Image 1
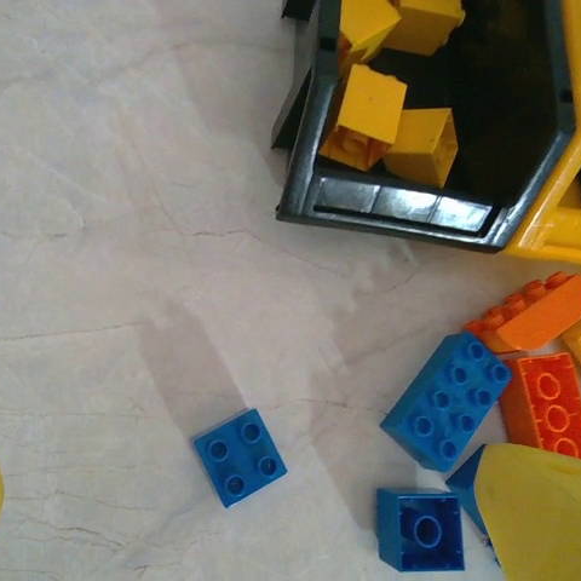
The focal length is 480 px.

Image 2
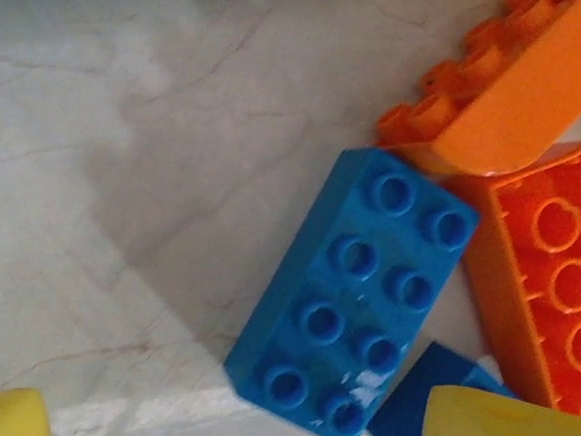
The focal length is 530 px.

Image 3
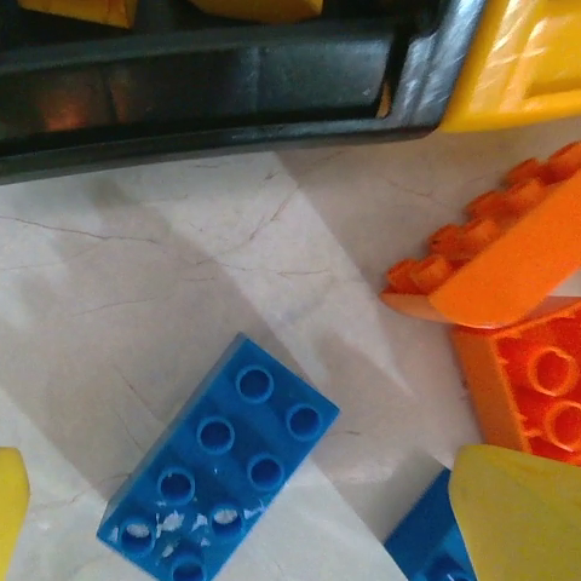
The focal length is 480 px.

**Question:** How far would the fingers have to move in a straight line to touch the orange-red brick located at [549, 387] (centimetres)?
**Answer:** 9

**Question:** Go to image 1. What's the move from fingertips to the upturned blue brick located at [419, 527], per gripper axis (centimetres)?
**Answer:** right 8, down 12 and forward 8

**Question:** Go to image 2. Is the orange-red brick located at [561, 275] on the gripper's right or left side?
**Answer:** right

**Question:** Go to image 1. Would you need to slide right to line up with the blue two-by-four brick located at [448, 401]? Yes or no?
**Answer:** yes

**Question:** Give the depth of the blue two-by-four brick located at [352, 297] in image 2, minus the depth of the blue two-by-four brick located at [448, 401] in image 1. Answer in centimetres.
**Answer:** -11

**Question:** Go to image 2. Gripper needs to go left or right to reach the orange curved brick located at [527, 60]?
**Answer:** right

